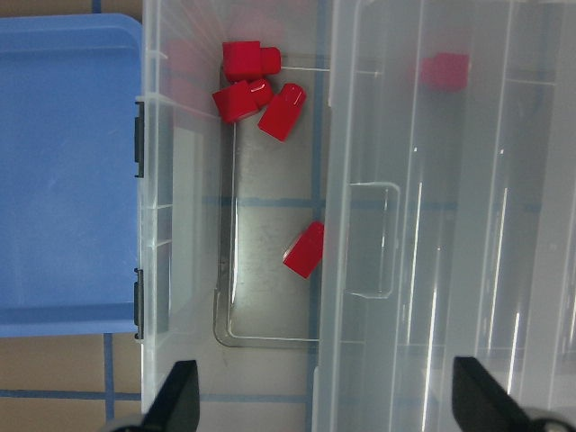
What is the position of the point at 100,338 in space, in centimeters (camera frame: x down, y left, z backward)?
(14.3, 22.4, -49.3)

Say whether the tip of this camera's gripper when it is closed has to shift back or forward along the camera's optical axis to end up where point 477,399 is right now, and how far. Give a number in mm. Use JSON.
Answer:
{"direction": "back", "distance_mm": 35}

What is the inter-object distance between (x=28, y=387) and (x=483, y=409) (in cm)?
55.2

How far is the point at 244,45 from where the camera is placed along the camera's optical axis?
1.378 ft

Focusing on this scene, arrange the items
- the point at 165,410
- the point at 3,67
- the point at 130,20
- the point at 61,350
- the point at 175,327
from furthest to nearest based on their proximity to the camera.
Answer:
1. the point at 61,350
2. the point at 3,67
3. the point at 130,20
4. the point at 175,327
5. the point at 165,410

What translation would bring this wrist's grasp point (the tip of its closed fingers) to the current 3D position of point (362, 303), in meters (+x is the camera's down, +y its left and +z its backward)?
(0.044, -0.072, -0.330)

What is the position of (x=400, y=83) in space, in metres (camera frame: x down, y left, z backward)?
(-0.147, -0.120, -0.456)

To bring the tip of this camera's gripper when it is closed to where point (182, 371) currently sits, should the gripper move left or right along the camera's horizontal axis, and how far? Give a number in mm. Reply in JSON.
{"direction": "left", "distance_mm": 48}

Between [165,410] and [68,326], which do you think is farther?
[68,326]

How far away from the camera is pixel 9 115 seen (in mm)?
459

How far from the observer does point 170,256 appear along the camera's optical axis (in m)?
0.335

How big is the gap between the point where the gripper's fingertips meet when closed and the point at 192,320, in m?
0.271

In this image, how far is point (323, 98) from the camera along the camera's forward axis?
0.459m

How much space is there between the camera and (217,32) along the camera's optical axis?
1.370ft

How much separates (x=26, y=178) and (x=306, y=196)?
0.315 metres

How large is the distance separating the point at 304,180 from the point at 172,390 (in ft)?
1.192

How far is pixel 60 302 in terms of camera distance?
1.599 feet

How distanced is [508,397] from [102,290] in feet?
1.523

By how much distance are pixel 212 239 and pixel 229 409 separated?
0.213 m

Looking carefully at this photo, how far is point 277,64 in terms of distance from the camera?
0.431m

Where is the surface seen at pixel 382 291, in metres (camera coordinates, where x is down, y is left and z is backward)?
(0.086, -0.107, -0.489)

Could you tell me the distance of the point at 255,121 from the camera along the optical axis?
0.461 m

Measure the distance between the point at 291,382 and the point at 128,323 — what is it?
202mm

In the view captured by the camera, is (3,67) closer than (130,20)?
No

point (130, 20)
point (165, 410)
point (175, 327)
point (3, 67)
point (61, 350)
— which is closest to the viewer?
point (165, 410)

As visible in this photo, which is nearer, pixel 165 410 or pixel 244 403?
pixel 165 410

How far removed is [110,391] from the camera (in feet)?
1.648
